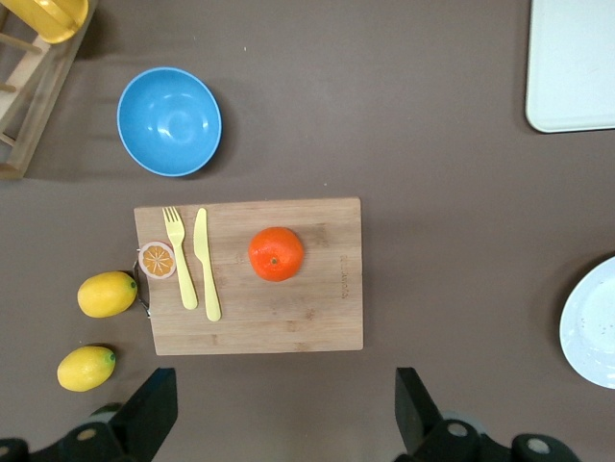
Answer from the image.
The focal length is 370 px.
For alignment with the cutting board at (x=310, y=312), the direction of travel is right.
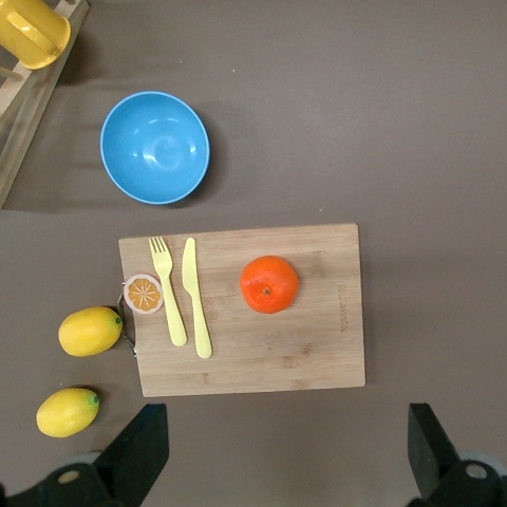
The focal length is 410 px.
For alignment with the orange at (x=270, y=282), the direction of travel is left.
